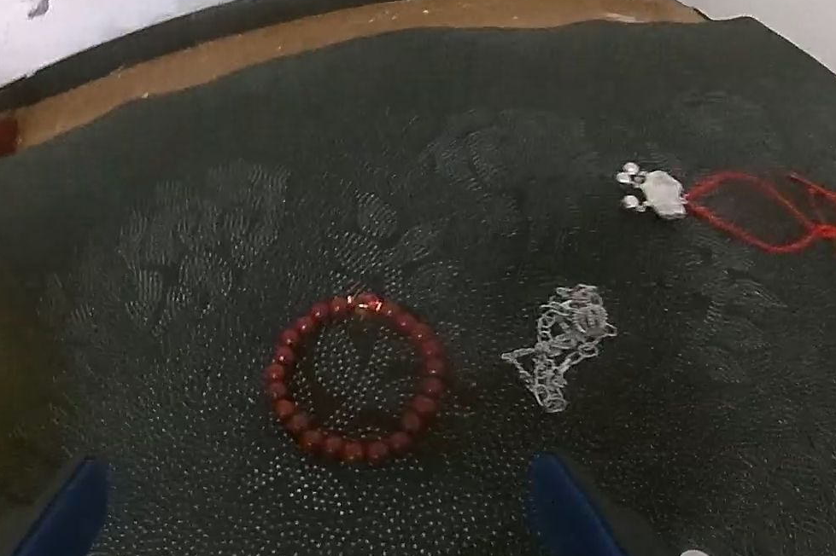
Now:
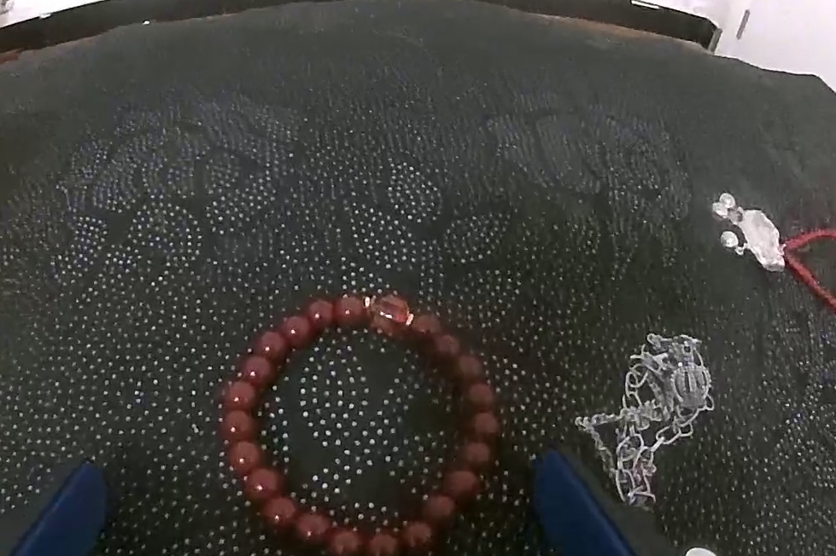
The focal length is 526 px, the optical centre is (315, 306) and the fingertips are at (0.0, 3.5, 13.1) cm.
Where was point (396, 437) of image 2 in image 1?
[379, 384]
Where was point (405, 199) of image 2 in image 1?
[370, 220]
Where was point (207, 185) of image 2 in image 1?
[228, 234]
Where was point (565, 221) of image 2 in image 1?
[492, 213]
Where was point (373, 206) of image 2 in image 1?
[348, 230]
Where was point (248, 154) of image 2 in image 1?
[253, 206]
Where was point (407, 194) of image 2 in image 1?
[371, 217]
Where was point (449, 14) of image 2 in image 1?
[393, 53]
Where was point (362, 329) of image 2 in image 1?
[349, 318]
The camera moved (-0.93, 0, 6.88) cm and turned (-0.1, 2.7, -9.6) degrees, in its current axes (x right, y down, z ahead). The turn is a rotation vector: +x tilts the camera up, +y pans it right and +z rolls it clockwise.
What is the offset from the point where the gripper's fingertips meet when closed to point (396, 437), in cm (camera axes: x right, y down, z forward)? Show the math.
Same point in image 1: (379, 384)
Lens distortion: small
Corrected for the turn = (379, 384) rotated by (0.1, -2.7, 9.6) degrees = (340, 390)
Disparity in x = 340 - 396 = -56 px
Pixels from centre = 340 - 315 = 25 px
Depth = (focal length · move right - pixels from centre · move ahead) / disparity = (526 · (-0.93) - 25 · 6.88) / (-56) = (-489.18 - 172) / (-56) = -661.18 / (-56) = 11.8 cm
Right of the camera = (x - centre x) · depth / focal length = (396 - 315) · 11.8 / 526 = 1.8 cm
Down from the camera = (y - centre y) · depth / focal length = (437 - 306) · 11.8 / 526 = 2.9 cm
Offset = (right, down, depth) - fingertips = (1.8, 2.9, 11.8) - (0.0, 3.5, 13.1) = (1.8, -0.6, -1.3) cm
Between the fingers? yes
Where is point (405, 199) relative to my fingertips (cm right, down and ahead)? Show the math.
Same point in image 1: (370, 220)
Lens distortion: small
Corrected for the turn = (370, 220) rotated by (0.1, -2.7, 9.6) degrees = (359, 228)
Disparity in x = 359 - 405 = -46 px
Pixels from centre = 359 - 315 = 44 px
Depth = (focal length · move right - pixels from centre · move ahead) / disparity = (526 · (-0.93) - 44 · 6.88) / (-46) = (-489.18 - 302.72) / (-46) = -791.9 / (-46) = 17.2 cm
Right of the camera = (x - centre x) · depth / focal length = (405 - 315) · 17.2 / 526 = 2.9 cm
Down from the camera = (y - centre y) · depth / focal length = (199 - 306) · 17.2 / 526 = -3.5 cm
Offset = (right, down, depth) - fingertips = (2.9, -3.5, 17.2) - (0.0, 3.5, 13.1) = (2.9, -7.0, 4.1) cm
Between the fingers? no
